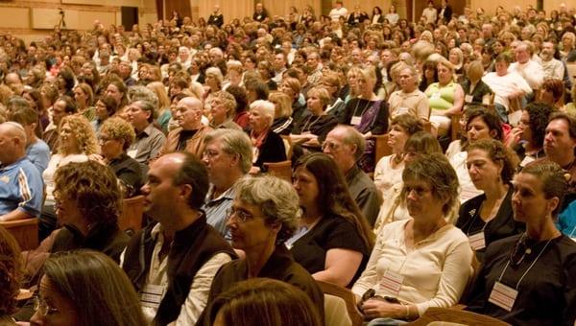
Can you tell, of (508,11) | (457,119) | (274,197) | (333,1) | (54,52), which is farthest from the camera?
(333,1)

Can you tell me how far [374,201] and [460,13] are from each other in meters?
20.4

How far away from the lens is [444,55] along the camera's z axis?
11.9m

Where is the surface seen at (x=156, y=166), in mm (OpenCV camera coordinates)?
(-516, 13, 3250)

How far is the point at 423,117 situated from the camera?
752 cm

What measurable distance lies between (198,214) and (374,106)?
4503mm

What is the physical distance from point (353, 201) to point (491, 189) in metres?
0.77

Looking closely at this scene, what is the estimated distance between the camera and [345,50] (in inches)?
524

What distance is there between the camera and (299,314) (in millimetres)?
1593

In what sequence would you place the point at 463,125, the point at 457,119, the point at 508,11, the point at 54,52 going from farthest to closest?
the point at 508,11
the point at 54,52
the point at 457,119
the point at 463,125

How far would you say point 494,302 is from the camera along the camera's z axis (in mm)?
3098

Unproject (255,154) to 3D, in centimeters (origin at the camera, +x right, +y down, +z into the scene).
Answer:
(-24, -6, 619)

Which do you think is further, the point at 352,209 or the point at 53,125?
the point at 53,125

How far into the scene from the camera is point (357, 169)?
457 centimetres

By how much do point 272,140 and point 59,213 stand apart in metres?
2.91

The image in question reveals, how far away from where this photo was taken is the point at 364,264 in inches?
140

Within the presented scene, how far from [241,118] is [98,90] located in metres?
2.84

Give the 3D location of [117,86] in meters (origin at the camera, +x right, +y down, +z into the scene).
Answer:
(-1.61, -0.72, 7.84)

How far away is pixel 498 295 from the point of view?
3.09 meters

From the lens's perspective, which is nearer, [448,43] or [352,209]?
[352,209]

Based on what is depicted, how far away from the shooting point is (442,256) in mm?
3242

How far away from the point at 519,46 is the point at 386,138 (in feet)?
13.4

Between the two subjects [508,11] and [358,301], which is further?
[508,11]
